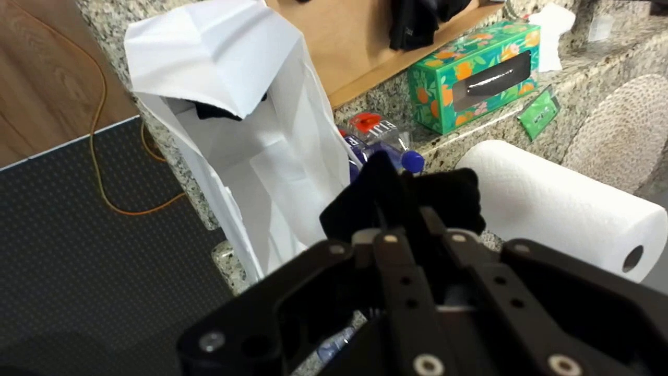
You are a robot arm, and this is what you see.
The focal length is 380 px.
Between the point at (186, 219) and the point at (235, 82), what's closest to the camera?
The point at (235, 82)
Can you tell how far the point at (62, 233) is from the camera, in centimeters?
134.9 cm
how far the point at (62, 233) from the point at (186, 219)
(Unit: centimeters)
40.7 cm
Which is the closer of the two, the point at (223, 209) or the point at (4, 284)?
The point at (223, 209)
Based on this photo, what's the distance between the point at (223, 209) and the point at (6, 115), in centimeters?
124.2 cm
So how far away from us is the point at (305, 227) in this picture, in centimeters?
38.0 cm
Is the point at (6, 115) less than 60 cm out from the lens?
Nope
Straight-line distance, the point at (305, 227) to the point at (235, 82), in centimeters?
15.6 cm
